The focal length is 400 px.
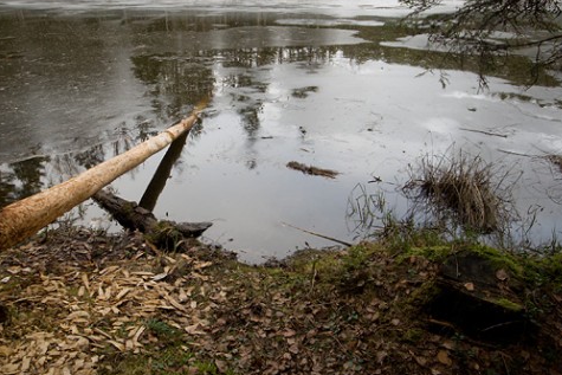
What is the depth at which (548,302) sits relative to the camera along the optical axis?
3.41 m

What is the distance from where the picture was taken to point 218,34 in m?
17.9

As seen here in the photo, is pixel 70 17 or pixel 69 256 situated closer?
pixel 69 256

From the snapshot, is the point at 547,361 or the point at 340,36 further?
the point at 340,36

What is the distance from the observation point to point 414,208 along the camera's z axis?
6112mm

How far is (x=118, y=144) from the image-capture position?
707cm

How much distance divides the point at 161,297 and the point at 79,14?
1007 inches

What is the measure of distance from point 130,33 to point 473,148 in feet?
50.6

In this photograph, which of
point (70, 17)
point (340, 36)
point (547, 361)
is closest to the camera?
point (547, 361)

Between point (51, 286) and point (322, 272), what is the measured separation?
2657 mm

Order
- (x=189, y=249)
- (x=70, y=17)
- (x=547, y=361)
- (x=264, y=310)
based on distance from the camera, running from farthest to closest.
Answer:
(x=70, y=17) > (x=189, y=249) > (x=264, y=310) > (x=547, y=361)

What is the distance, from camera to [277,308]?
3.77m

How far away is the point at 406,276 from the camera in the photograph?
3.84 metres

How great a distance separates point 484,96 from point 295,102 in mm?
4582

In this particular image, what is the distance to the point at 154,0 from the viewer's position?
36.0 m

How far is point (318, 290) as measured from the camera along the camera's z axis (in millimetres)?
3986

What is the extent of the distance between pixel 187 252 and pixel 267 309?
139 centimetres

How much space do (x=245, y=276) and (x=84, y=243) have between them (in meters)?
1.98

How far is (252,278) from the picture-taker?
14.1 feet

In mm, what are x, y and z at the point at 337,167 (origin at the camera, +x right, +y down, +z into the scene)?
(907, -340, 6852)

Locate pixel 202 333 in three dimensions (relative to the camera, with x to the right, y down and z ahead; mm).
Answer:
(-669, 1227, 3410)

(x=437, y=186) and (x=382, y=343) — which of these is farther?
(x=437, y=186)

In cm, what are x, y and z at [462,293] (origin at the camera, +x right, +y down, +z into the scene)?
(130, 77, 321)
